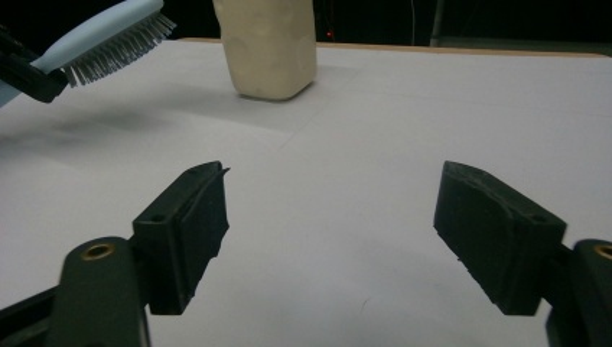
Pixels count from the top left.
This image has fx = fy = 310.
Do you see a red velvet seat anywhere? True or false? False
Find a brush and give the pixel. (108, 38)
